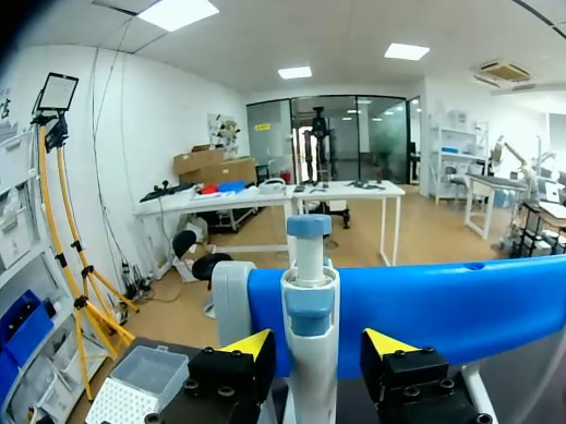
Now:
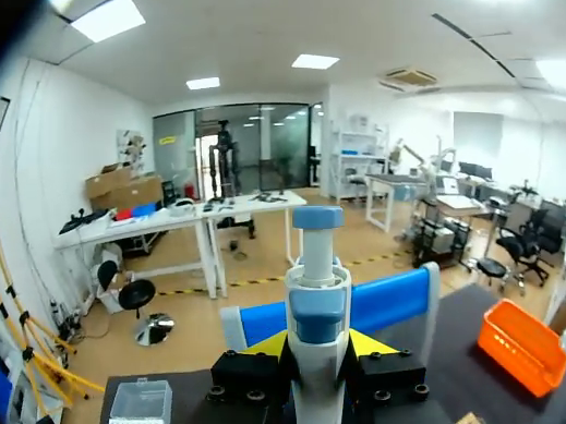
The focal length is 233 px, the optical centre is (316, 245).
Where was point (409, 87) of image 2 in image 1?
[504, 83]
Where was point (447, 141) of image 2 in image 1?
[545, 144]
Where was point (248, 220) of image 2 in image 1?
[343, 209]
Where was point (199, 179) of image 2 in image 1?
[296, 167]
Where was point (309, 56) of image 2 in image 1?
[400, 45]
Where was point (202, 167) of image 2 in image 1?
[299, 154]
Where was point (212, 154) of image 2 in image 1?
[308, 140]
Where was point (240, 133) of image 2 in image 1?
[338, 125]
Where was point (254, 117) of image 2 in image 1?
[352, 110]
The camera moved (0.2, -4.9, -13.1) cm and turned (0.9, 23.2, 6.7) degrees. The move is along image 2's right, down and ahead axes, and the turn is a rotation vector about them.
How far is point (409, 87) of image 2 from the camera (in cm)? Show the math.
Same point in image 1: (504, 83)
Lens distortion: too large to triangulate
Depth ~ 366.6 cm
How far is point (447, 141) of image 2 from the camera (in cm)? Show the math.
Same point in image 1: (545, 144)
Lens distortion: too large to triangulate
Depth ~ 514.9 cm
